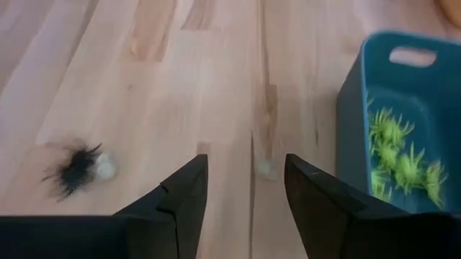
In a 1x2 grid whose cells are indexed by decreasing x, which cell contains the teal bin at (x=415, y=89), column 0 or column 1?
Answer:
Column 0
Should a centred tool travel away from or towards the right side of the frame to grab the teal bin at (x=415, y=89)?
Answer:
Towards
